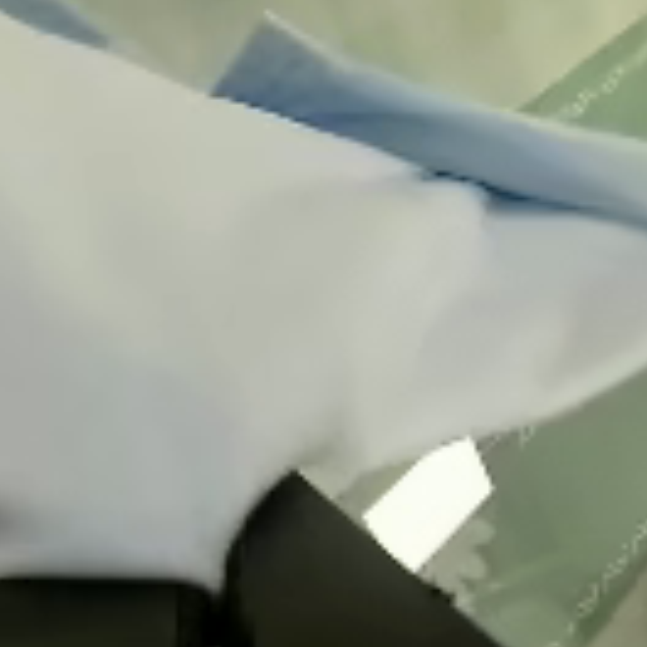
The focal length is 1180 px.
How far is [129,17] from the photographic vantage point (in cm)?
44.7

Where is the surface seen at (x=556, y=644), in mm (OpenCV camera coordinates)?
(120, 167, 628)

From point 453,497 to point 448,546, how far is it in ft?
0.08

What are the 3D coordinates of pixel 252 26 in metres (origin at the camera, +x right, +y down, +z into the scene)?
(-0.030, -0.124, 0.490)

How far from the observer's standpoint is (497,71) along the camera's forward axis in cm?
60.5

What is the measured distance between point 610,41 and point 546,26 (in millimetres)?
58

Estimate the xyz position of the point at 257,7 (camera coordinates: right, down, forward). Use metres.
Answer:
(-0.028, -0.133, 0.492)

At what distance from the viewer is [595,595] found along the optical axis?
65.3 cm

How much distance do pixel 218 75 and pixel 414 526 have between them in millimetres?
231

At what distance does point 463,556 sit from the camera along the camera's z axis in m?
0.58

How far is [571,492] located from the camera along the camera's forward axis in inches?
25.42

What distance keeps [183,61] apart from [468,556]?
0.917 feet

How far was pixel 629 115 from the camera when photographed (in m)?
0.69

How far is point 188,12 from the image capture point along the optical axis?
46.7 centimetres

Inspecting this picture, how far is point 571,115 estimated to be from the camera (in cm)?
64.6

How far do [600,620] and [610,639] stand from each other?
13 millimetres

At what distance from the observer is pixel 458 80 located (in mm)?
584

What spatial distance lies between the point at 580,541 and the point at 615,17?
0.29m
